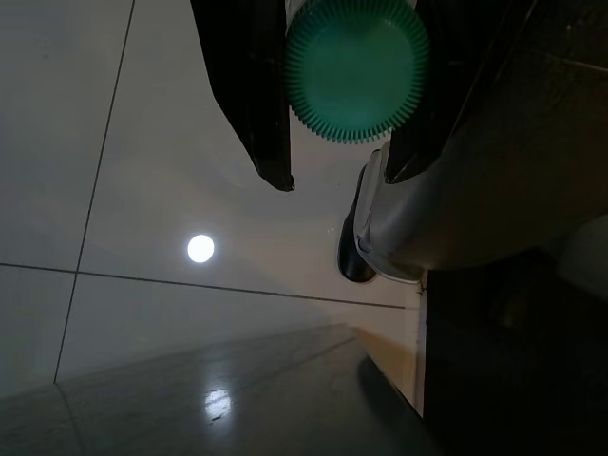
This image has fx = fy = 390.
Nearer to camera: the point at [237, 313], or the point at [303, 118]? -> The point at [303, 118], by the look of it.
What's the camera depth reading for the point at [115, 302]? -> Looks like 61.6 centimetres.
What's the range from the camera to the point at [231, 295]? -> Its depth is about 62.7 centimetres.
Depth check: is the point at [264, 161] in front of the point at [337, 291] from the camera's point of view? Reply YES or NO. -> YES
I want to know how far the point at [320, 318] is from the camera. -> 63.0 centimetres from the camera.
